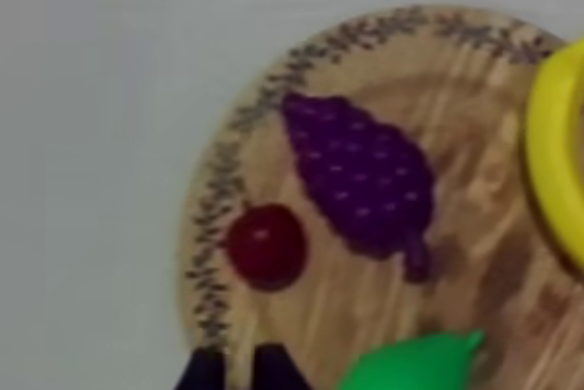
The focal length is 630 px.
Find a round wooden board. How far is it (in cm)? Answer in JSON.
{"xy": [431, 64], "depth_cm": 40.0}
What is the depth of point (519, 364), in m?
0.35
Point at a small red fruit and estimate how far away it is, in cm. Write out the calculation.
Location: (265, 240)
Endpoints: (265, 204), (265, 289)
Apparent size = 289 - 204 = 85 px
Actual size ≈ 5.5 cm
Depth = focal length · actual size / apparent size = 630 · 5.5 / 85 = 40.8 cm
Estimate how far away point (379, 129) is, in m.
0.37
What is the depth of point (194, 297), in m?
0.43
